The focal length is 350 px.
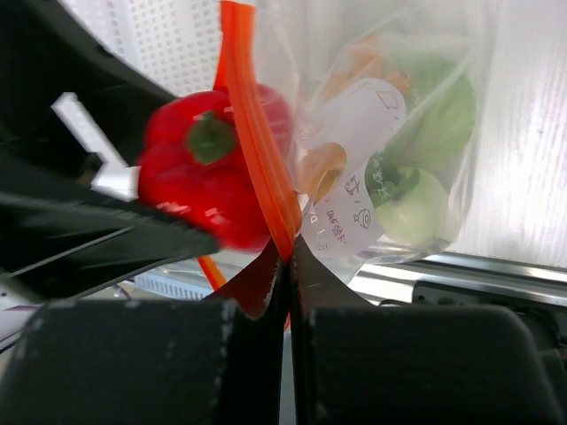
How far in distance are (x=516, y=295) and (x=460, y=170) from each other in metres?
0.140

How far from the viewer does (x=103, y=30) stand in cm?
48.1

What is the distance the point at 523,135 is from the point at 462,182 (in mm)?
64

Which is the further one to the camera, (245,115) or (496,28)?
(496,28)

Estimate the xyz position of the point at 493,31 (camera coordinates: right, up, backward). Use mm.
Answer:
(176, 132, -302)

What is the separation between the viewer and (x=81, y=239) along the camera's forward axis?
14.3 cm

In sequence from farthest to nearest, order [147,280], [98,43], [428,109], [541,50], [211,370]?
[147,280] > [428,109] > [541,50] > [98,43] > [211,370]

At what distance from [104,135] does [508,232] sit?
357 mm

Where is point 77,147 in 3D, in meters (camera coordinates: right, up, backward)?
(-0.110, 0.020, -0.180)

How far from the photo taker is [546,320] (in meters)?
0.322

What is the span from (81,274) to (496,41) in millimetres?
351

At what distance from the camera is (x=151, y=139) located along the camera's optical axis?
15.6 centimetres

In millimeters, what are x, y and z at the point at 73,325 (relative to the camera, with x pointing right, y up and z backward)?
(-24, -16, -38)

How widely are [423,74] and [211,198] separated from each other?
0.931ft

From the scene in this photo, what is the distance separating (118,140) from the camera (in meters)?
0.209

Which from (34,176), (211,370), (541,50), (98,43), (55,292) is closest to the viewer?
(211,370)

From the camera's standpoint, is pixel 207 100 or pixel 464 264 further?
pixel 464 264

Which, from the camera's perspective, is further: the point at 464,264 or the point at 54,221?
the point at 464,264

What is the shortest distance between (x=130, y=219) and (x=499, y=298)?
36.2 centimetres

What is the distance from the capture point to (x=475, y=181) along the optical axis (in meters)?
0.337

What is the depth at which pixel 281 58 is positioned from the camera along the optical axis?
0.375 metres

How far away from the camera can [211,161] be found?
147mm

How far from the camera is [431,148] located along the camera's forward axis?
1.131 ft
